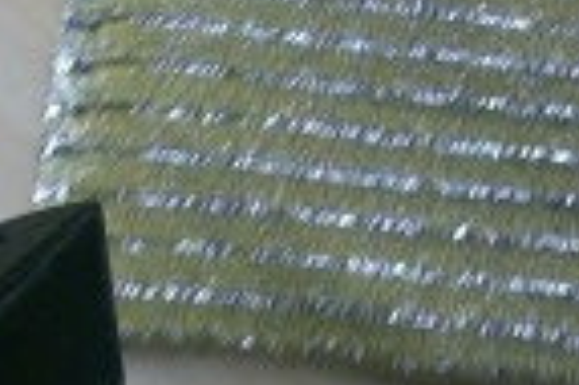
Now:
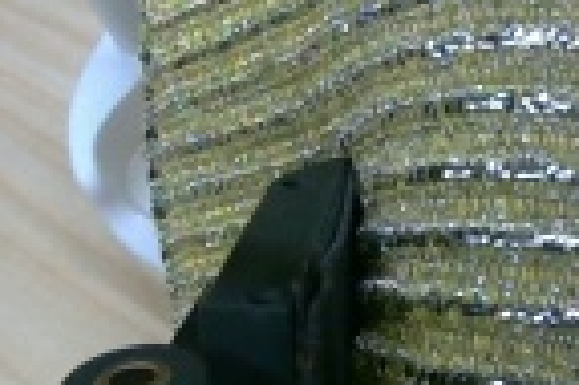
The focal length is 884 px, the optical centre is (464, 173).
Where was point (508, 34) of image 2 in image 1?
moved
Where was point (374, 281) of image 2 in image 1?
moved
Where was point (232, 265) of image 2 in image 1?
on the gripper
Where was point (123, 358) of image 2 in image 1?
on the gripper
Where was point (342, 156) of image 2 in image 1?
moved
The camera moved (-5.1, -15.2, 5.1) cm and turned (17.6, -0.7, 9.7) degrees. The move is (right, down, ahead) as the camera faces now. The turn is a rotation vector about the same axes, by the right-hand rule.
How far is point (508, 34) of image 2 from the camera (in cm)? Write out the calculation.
Match in image 1: it moved, so can't triangulate
Depth ≈ 8.7 cm
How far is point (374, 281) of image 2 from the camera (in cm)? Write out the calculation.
Match in image 1: it moved, so can't triangulate
Depth ≈ 8.8 cm
